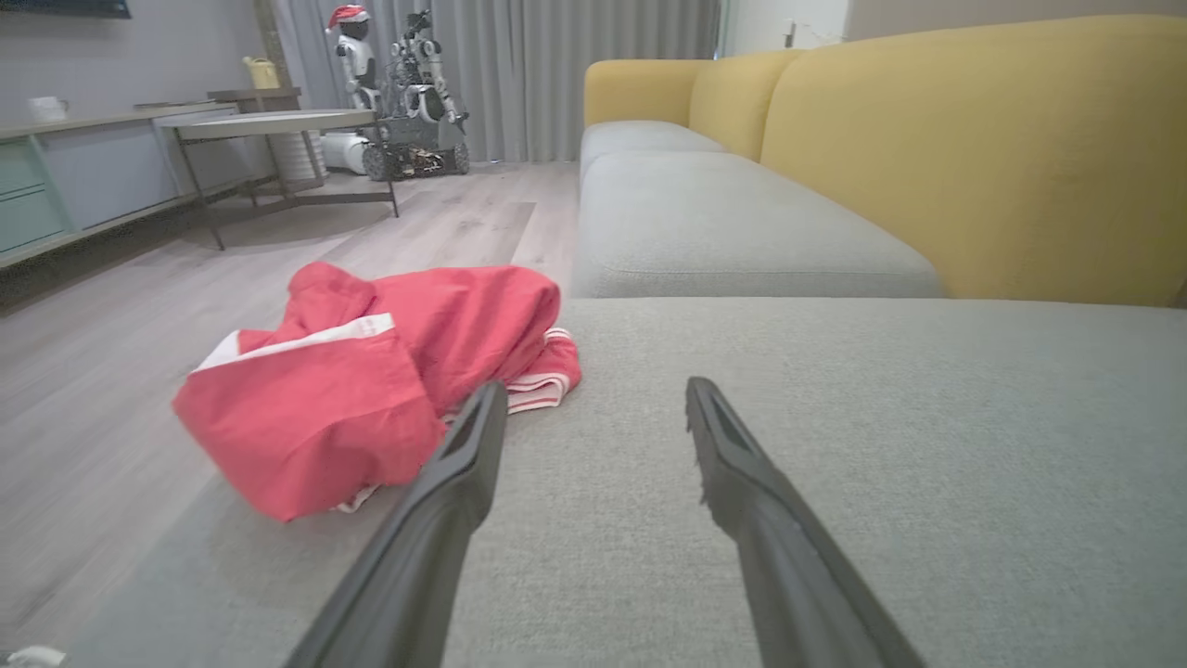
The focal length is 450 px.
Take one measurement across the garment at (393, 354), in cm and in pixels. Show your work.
Physical span: about 21.2 cm
Edge pixels: (208, 452), (543, 276)
Span in the image = sqrt((543 - 208)^2 + (452 - 276)^2) = 378 px
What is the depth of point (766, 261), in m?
0.67
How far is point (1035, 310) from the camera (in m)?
0.45
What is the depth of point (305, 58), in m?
3.20
